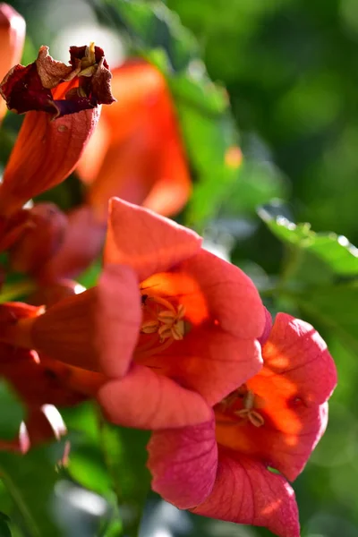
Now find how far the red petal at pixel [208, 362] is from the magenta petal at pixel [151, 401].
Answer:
About 27 millimeters
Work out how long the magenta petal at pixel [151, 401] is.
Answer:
About 24 millimeters
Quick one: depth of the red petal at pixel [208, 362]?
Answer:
About 298 millimeters
